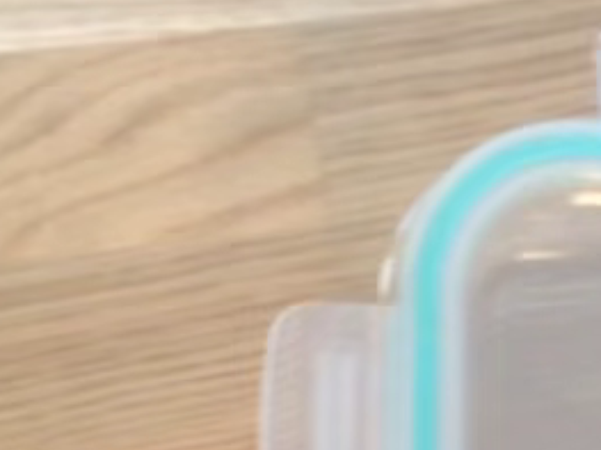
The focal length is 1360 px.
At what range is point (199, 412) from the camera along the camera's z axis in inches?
12.62

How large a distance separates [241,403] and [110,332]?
3.4 centimetres

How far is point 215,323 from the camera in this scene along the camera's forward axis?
323 millimetres

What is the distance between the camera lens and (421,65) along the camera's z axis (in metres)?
0.33

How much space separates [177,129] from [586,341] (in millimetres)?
109

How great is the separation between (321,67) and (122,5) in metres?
0.05

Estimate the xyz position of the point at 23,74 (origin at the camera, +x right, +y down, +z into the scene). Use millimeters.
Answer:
(-65, -36, 329)

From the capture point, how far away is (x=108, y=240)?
1.066ft

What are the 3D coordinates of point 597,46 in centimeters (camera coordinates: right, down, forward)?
(7.2, -4.3, 32.9)

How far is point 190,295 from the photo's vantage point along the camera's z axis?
323 mm

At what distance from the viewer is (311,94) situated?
328 millimetres

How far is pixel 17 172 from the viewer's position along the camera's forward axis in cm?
32.7

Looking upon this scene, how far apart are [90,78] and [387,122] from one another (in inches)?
2.80

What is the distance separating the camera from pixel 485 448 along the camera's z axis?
0.31 metres

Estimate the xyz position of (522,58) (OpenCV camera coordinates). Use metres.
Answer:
(0.054, -0.041, 0.329)

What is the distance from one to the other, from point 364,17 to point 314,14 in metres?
0.01

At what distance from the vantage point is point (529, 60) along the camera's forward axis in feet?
1.08
